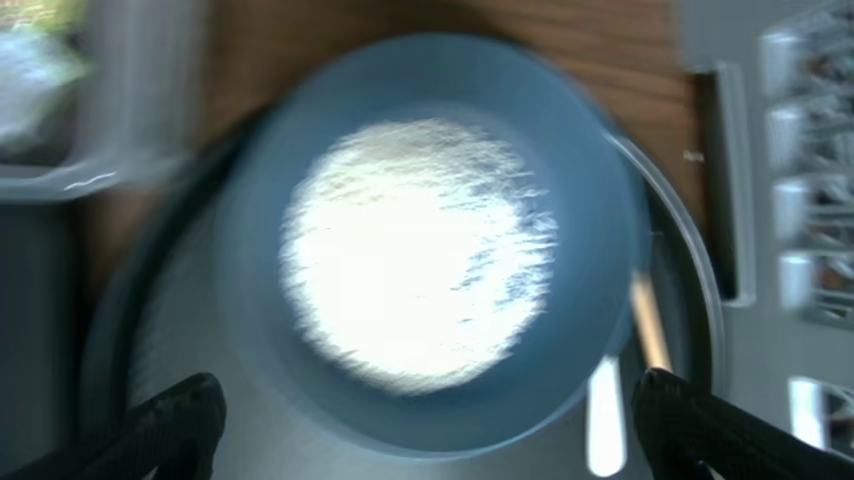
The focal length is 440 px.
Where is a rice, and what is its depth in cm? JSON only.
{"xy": [420, 268], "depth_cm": 24.6}
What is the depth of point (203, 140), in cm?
22.5
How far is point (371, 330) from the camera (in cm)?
23.9
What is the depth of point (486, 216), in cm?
25.2
